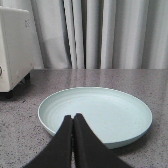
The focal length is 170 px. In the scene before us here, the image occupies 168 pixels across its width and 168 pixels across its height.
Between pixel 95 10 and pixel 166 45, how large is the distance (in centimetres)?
29.0

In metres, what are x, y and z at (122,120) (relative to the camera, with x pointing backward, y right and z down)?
(-0.315, 0.069, 0.066)

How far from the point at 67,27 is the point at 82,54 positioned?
0.114 metres

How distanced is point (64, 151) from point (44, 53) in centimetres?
65.6

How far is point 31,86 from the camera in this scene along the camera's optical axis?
0.478 metres

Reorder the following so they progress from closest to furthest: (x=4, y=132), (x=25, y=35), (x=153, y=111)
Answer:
(x=4, y=132) → (x=153, y=111) → (x=25, y=35)

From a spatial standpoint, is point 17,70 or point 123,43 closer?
point 17,70

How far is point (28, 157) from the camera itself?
0.770 ft

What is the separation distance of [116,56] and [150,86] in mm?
238

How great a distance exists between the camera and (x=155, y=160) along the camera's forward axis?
236mm

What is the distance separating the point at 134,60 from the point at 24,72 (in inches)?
16.53

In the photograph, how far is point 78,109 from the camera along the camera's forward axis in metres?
0.352

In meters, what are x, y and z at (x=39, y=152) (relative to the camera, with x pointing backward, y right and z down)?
(-0.243, -0.064, 0.097)

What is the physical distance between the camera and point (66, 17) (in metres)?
0.626

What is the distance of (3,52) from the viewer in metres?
0.342

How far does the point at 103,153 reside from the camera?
7.1 cm

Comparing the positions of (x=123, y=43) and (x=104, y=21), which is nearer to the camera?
(x=104, y=21)

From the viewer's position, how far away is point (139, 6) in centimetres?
61.0

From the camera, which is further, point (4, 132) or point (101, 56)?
point (101, 56)

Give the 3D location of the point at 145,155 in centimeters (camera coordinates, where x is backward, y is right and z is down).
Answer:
(-24.4, 8.3, 9.8)

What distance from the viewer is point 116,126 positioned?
0.299 m

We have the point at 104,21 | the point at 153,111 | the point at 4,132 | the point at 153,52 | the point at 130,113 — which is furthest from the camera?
the point at 153,52

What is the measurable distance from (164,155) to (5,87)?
0.322 metres
